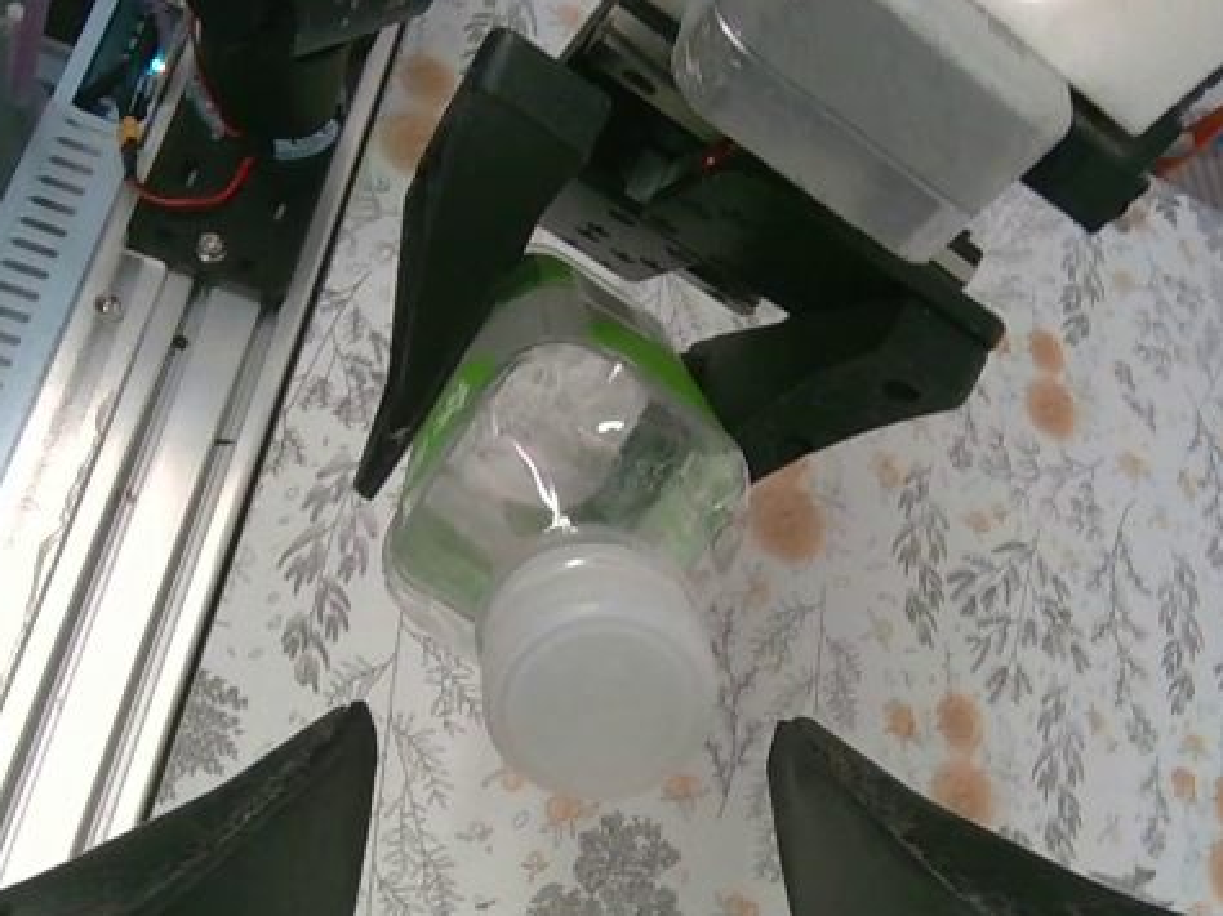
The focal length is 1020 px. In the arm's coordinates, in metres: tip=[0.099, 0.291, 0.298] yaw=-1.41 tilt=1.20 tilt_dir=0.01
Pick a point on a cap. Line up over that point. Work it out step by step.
Cap: pixel (592, 677)
Spot straight below the gripper: (571, 738)
Gap right in the picture ≈ -0.002 m
Gap up in the picture ≈ 0.006 m
Picture right, in the arm's axes = (cos(yaw), sin(yaw)) = (cos(-1.41), sin(-1.41)) = (0.160, -0.987)
Picture up, in the arm's axes = (-sin(yaw), cos(yaw)) = (0.987, 0.160)
Move = gap right × picture right + gap up × picture up = -0.002 × (0.160, -0.987) + 0.006 × (0.987, 0.160) = (0.006, 0.003) m
Target = tip + move = (0.099, 0.291) + (0.006, 0.003) = (0.105, 0.294) m
Distance to move = √(0.006² + 0.003²) = 0.007 m
Lined up to begin with (within 0.02 m)? 0.007 < 0.02, so yes
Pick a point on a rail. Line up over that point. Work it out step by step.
Rail: pixel (63, 509)
Spot straight below the gripper: (571, 738)
Gap right in the picture ≈ -0.109 m
Gap up in the picture ≈ 0.131 m
Picture right, in the arm's axes = (cos(yaw), sin(yaw)) = (cos(-1.41), sin(-1.41)) = (0.160, -0.987)
Picture up, in the arm's axes = (-sin(yaw), cos(yaw)) = (0.987, 0.160)
Move = gap right × picture right + gap up × picture up = -0.109 × (0.160, -0.987) + 0.131 × (0.987, 0.160) = (0.112, 0.129) m
Target = tip + move = (0.099, 0.291) + (0.112, 0.129) = (0.211, 0.420) m
Distance to move = √(0.112² + 0.129²) = 0.171 m
Lined up to begin with (within 0.02 m)? 0.171 ≥ 0.02, so no
